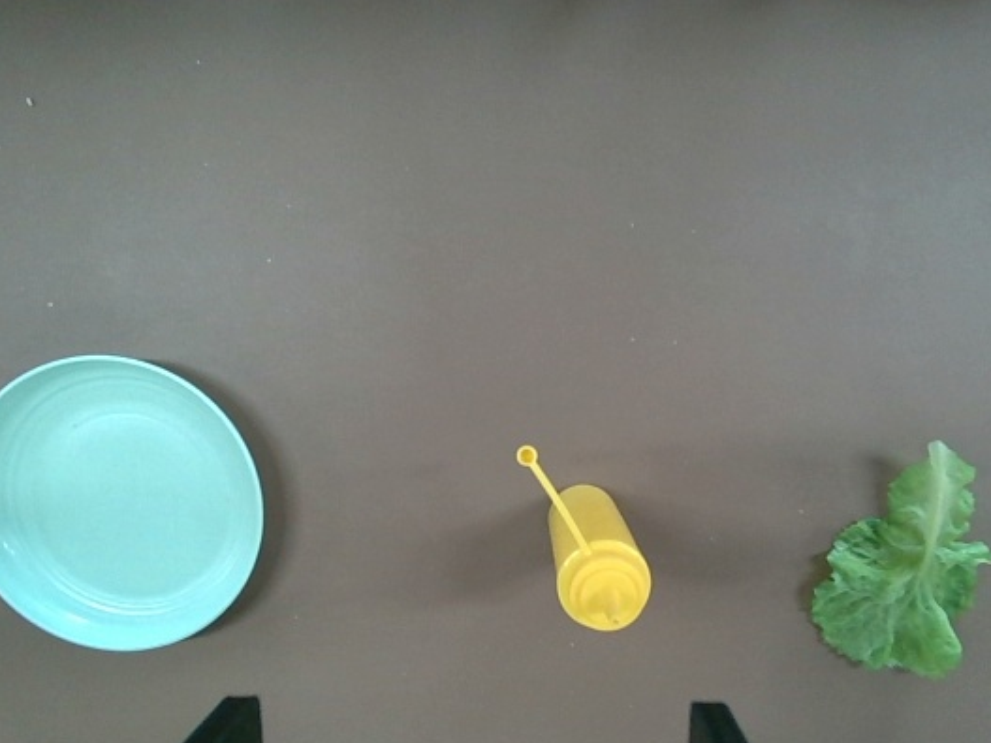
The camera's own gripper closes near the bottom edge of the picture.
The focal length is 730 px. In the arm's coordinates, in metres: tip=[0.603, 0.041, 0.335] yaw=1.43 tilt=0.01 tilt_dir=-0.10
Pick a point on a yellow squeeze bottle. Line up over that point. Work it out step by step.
Yellow squeeze bottle: pixel (604, 580)
Spot straight below the gripper: (510, 477)
Gap right in the image ≈ 0.047 m
Gap up in the image ≈ -0.027 m
Image right, in the arm's axes = (cos(yaw), sin(yaw)) = (cos(1.43), sin(1.43)) = (0.140, 0.990)
Image up, in the arm's axes = (-sin(yaw), cos(yaw)) = (-0.990, 0.140)
Move = gap right × image right + gap up × image up = 0.047 × (0.140, 0.990) + (-0.027) × (-0.990, 0.140) = (0.033, 0.043) m
Target = tip + move = (0.603, 0.041) + (0.033, 0.043) = (0.636, 0.084) m
Length of the move = √(0.033² + 0.043²) = 0.054 m
Already lined up (within 0.02 m)? 0.054 ≥ 0.02, so no
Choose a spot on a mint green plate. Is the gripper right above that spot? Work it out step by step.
Mint green plate: pixel (110, 501)
Spot straight below the gripper: (510, 477)
Gap right in the image ≈ -0.274 m
Gap up in the image ≈ -0.012 m
Image right, in the arm's axes = (cos(yaw), sin(yaw)) = (cos(1.43), sin(1.43)) = (0.140, 0.990)
Image up, in the arm's axes = (-sin(yaw), cos(yaw)) = (-0.990, 0.140)
Move = gap right × image right + gap up × image up = -0.274 × (0.140, 0.990) + (-0.012) × (-0.990, 0.140) = (-0.026, -0.273) m
Target = tip + move = (0.603, 0.041) + (-0.026, -0.273) = (0.577, -0.232) m
Length of the move = √((-0.026)² + (-0.273)²) = 0.274 m
Lined up (within 0.02 m)? 0.274 ≥ 0.02, so no
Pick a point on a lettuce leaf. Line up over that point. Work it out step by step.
Lettuce leaf: pixel (892, 599)
Spot straight below the gripper: (510, 477)
Gap right in the image ≈ 0.261 m
Gap up in the image ≈ -0.086 m
Image right, in the arm's axes = (cos(yaw), sin(yaw)) = (cos(1.43), sin(1.43)) = (0.140, 0.990)
Image up, in the arm's axes = (-sin(yaw), cos(yaw)) = (-0.990, 0.140)
Move = gap right × image right + gap up × image up = 0.261 × (0.140, 0.990) + (-0.086) × (-0.990, 0.140) = (0.122, 0.246) m
Target = tip + move = (0.603, 0.041) + (0.122, 0.246) = (0.725, 0.287) m
Length of the move = √(0.122² + 0.246²) = 0.275 m
Already lined up (within 0.02 m)? 0.275 ≥ 0.02, so no
